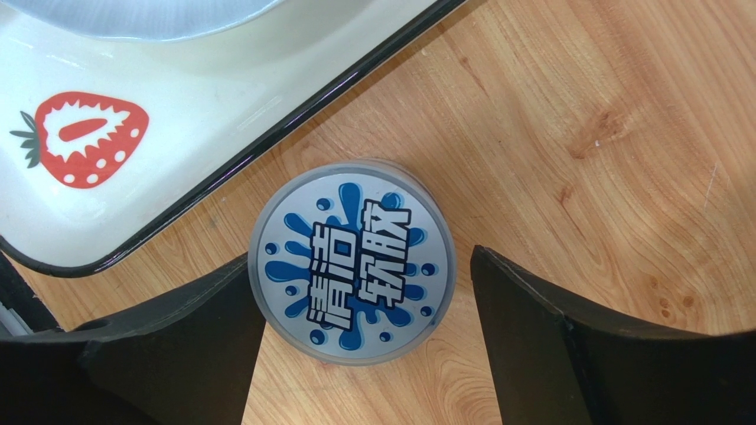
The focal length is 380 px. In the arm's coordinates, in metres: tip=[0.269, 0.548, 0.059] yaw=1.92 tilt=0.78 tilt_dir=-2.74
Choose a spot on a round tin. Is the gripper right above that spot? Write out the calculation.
Round tin: pixel (352, 274)
Spot straight below the gripper: (371, 254)
Error right in the picture ≈ -0.003 m
Error up in the picture ≈ 0.002 m
Picture right, in the arm's axes = (cos(yaw), sin(yaw)) = (cos(1.92), sin(1.92)) = (-0.342, 0.940)
Picture up, in the arm's axes = (-sin(yaw), cos(yaw)) = (-0.940, -0.342)
Move = error right × picture right + error up × picture up = -0.003 × (-0.342, 0.940) + 0.002 × (-0.940, -0.342) = (-0.001, -0.004) m
Goal = tip + move = (0.269, 0.548) + (-0.001, -0.004) = (0.268, 0.544) m
Distance to move = √((-0.001)² + (-0.004)²) = 0.004 m
Lined up (within 0.02 m)? 0.004 < 0.02, so yes
